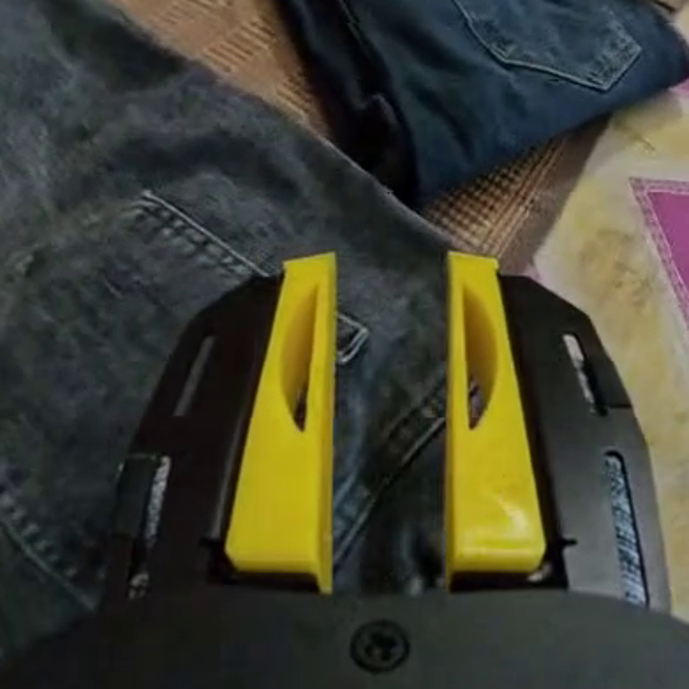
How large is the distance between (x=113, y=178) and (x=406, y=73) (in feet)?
0.605

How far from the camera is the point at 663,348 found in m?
0.273

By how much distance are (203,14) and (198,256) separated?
23.2 cm

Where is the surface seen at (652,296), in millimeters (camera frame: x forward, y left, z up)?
(283, -197, 25)

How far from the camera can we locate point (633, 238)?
0.968 ft

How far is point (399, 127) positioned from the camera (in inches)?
10.18

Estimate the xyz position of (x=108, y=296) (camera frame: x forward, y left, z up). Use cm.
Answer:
(24.9, 12.4, 2.2)

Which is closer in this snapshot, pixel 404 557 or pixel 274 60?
pixel 404 557

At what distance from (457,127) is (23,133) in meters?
0.289

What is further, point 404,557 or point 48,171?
point 48,171

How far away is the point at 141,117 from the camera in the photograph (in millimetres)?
282

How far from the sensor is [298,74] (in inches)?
12.39

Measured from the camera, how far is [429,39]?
0.263 meters

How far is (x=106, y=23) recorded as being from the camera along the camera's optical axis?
309mm

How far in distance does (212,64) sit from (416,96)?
6.30 inches

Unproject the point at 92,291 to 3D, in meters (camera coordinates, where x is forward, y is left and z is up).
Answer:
(0.251, 0.135, 0.024)

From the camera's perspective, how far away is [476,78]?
0.257 meters

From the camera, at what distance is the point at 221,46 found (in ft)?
1.063

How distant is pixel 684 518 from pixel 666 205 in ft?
0.717

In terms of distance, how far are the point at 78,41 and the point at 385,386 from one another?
34.2 centimetres
